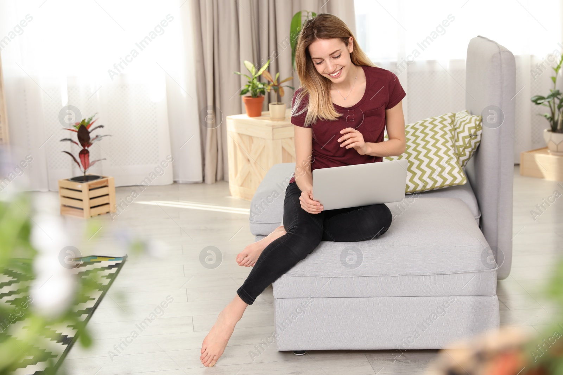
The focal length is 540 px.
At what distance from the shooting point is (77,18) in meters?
3.58

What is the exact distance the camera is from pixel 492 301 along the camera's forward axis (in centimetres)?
161

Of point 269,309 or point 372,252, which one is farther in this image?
point 269,309

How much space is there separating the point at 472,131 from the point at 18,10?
9.85 ft

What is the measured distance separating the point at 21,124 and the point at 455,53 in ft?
10.1

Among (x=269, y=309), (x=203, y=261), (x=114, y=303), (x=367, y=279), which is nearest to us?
(x=114, y=303)

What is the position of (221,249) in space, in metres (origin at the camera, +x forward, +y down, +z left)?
(2.61, 0.30, 0.29)

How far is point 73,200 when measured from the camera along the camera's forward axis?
3.15 metres

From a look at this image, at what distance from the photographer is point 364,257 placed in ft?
5.39

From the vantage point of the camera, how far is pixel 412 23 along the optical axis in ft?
12.6

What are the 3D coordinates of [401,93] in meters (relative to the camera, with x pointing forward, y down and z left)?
(1.87, -0.33, -0.42)

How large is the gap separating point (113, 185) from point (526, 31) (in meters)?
3.02

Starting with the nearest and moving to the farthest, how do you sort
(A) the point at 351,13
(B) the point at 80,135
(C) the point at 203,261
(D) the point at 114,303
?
(D) the point at 114,303
(C) the point at 203,261
(B) the point at 80,135
(A) the point at 351,13

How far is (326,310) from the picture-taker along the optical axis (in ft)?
5.40

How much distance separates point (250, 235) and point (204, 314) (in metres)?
0.84

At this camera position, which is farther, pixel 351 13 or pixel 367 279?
pixel 351 13

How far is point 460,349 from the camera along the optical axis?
0.26m

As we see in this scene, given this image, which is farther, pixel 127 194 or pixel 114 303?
pixel 127 194

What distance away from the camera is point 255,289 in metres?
1.65

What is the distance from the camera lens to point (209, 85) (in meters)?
3.72

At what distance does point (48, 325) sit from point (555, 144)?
3.78 metres

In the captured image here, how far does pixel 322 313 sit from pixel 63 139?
223 centimetres

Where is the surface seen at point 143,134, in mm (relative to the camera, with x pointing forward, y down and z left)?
(3852, -379, 982)
